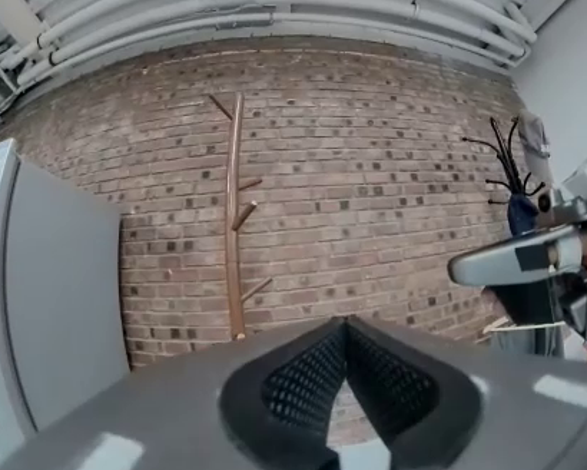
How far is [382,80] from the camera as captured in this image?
3.101 ft

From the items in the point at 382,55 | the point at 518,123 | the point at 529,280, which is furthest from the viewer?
the point at 382,55

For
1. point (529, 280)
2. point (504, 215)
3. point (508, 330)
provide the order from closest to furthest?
point (529, 280), point (508, 330), point (504, 215)

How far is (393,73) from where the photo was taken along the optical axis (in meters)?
0.95

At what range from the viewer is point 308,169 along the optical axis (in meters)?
0.89

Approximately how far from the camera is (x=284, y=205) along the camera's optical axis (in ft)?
2.87

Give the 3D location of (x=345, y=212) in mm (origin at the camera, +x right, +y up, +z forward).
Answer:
(212, 91, 862)

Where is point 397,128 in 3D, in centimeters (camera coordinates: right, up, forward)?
(49.8, 53.5, 90.5)

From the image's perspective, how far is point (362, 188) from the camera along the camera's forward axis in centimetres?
87.2

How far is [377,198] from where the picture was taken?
86.5cm

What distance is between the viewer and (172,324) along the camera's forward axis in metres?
0.84

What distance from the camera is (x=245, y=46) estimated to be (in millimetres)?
1002

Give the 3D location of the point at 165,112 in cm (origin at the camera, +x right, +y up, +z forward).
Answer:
(-67.2, 58.7, 95.7)

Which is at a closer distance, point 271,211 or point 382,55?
point 271,211

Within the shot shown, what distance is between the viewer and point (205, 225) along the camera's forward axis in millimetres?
880

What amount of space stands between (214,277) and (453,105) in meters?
1.56

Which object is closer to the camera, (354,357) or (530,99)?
(354,357)

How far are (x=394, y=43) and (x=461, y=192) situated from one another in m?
1.09

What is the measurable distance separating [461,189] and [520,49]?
133.5 centimetres

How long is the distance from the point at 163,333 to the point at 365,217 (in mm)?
968

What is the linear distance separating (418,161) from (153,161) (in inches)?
49.30

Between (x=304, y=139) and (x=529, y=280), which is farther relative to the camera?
(x=304, y=139)

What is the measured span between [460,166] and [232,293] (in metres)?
1.17
